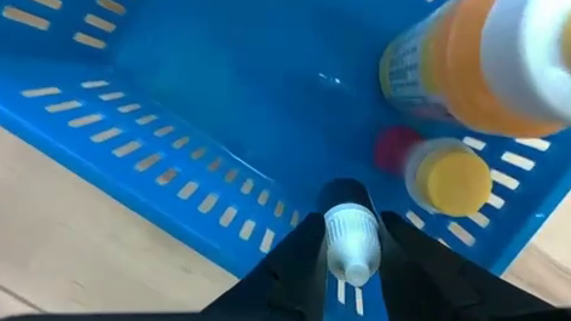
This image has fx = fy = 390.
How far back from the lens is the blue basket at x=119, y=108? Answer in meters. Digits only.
0.138

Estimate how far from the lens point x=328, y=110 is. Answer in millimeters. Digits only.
154

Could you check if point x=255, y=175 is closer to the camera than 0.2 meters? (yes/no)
Yes.

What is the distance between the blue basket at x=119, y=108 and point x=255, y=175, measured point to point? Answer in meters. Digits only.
0.053

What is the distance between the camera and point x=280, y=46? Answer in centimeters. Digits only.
15.0

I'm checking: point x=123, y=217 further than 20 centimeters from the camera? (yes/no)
No.

